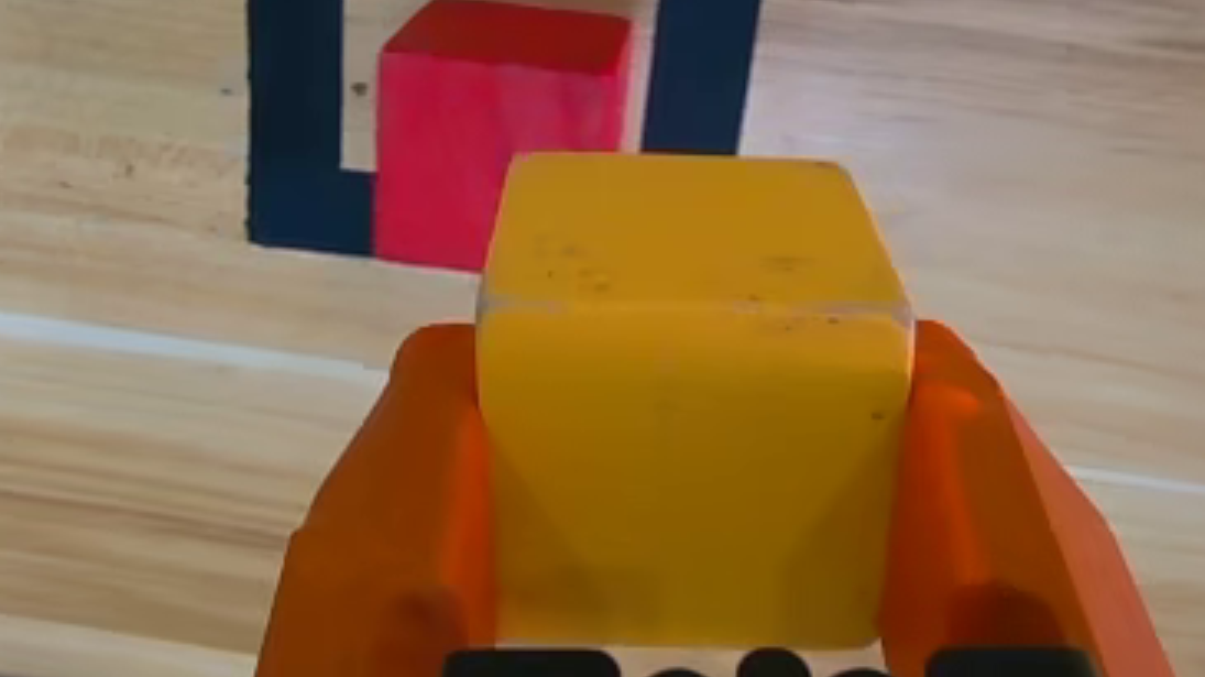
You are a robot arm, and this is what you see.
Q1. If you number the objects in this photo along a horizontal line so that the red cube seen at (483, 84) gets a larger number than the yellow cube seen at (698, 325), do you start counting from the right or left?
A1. Right

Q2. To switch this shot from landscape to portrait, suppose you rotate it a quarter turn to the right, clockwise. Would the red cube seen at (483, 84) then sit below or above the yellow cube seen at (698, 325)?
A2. Above

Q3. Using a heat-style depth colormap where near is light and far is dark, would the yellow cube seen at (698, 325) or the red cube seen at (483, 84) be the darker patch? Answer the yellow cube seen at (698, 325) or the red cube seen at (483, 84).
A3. The red cube

